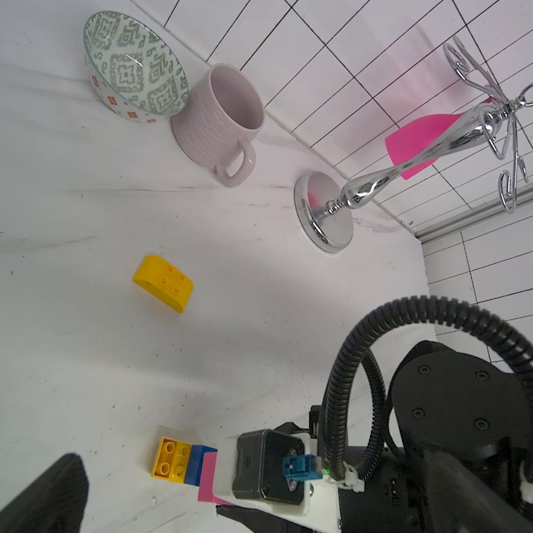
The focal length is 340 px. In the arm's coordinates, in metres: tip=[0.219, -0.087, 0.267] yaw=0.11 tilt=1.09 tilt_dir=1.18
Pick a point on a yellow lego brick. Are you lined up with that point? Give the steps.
Yellow lego brick: pixel (160, 278)
Spot straight below the gripper: (33, 453)
Error right in the image ≈ 0.081 m
Error up in the image ≈ 0.155 m
Image right, in the arm's axes = (cos(yaw), sin(yaw)) = (cos(0.11), sin(0.11)) = (0.994, 0.110)
Image up, in the arm's axes = (-sin(yaw), cos(yaw)) = (-0.110, 0.994)
Move = error right × image right + error up × image up = 0.081 × (0.994, 0.110) + 0.155 × (-0.110, 0.994) = (0.063, 0.163) m
Target = tip + move = (0.219, -0.087) + (0.063, 0.163) = (0.282, 0.076) m
Length of the move = √(0.063² + 0.163²) = 0.175 m
Lined up (within 0.02 m)? 0.175 ≥ 0.02, so no
